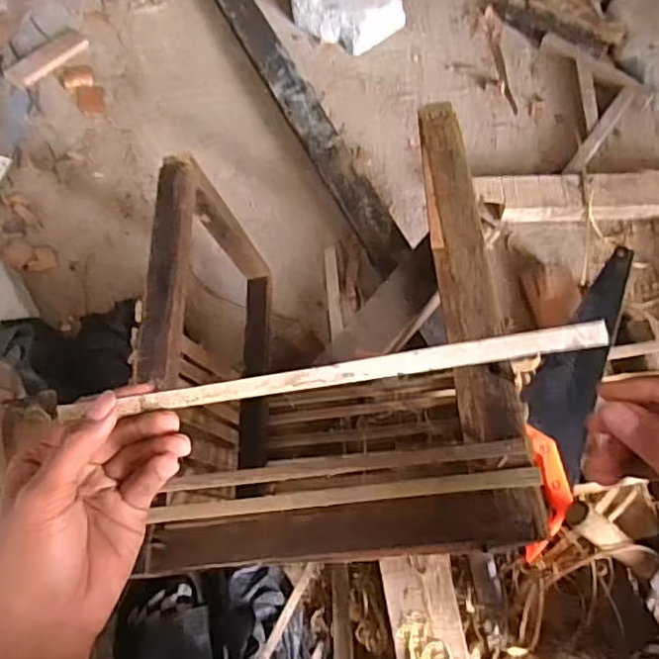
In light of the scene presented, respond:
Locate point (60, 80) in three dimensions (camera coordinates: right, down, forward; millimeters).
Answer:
(-445, -412, 1011)

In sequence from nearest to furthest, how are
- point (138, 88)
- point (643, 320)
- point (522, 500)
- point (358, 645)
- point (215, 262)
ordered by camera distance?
point (522, 500) → point (358, 645) → point (643, 320) → point (215, 262) → point (138, 88)

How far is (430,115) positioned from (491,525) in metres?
0.349

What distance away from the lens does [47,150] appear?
3.152ft

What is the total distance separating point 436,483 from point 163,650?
449 mm

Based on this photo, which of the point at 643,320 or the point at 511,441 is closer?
the point at 511,441

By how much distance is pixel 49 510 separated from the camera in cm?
29.7

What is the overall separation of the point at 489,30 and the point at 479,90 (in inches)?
5.40

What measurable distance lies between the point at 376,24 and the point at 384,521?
0.857 m

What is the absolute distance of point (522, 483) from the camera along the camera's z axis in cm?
40.6

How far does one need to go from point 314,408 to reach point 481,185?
433 mm

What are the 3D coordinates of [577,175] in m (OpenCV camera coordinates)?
(0.366, -0.227, 0.901)

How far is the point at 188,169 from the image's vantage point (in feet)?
1.879

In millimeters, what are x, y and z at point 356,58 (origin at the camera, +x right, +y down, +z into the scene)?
(46, -461, 1039)

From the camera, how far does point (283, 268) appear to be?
0.906 m

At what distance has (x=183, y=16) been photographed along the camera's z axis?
108.1 cm

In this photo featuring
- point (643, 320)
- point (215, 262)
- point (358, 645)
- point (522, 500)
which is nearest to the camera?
point (522, 500)

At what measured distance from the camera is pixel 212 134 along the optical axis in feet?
3.237

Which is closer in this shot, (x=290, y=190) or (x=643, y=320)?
(x=643, y=320)

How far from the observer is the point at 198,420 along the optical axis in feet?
2.036

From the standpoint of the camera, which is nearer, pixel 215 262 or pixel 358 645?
pixel 358 645

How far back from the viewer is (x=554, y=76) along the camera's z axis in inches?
39.75

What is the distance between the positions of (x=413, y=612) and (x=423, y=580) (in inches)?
1.40
